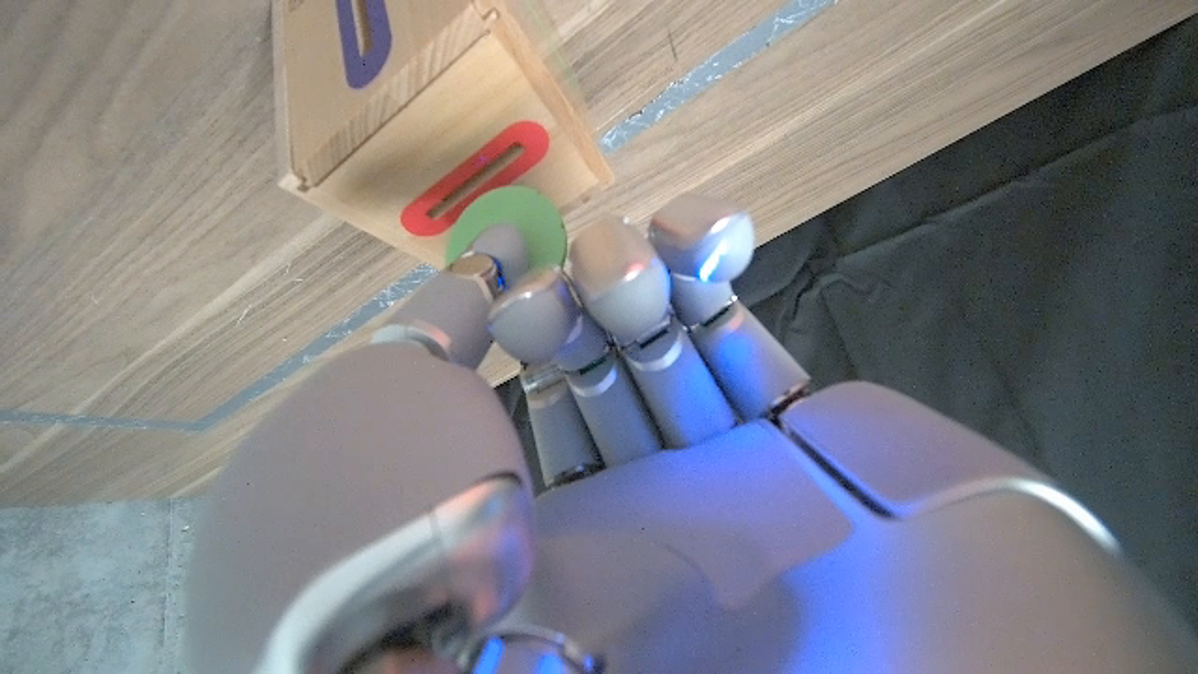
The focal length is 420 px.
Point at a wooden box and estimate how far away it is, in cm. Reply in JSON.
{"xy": [440, 113], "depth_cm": 12.7}
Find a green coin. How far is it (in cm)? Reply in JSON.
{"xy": [538, 212], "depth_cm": 12.7}
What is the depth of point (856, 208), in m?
0.466
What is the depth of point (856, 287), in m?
0.454
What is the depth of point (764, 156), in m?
0.345
